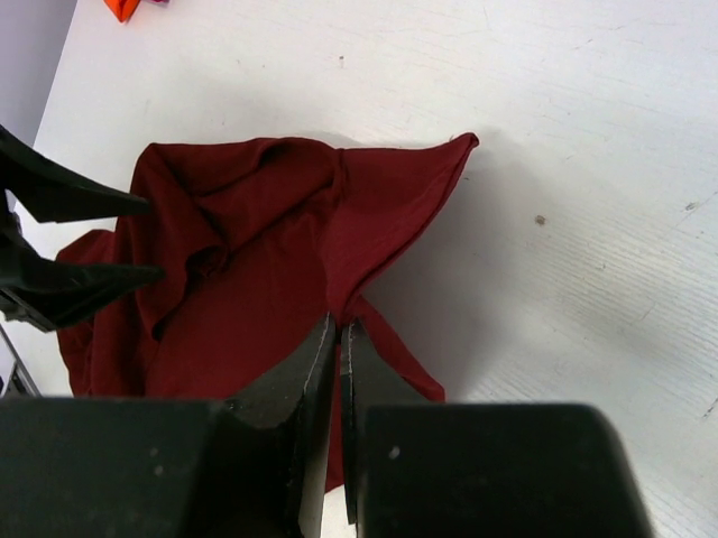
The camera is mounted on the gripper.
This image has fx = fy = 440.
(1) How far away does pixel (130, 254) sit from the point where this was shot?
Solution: 42.3 centimetres.
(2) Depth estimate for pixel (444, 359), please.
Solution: 29.0 centimetres.
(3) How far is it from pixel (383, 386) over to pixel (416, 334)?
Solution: 22.1 centimetres.
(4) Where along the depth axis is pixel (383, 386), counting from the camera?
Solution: 8.5 centimetres.
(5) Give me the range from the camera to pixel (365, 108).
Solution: 33.8 centimetres.
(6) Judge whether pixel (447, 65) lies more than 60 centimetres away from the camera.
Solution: No.
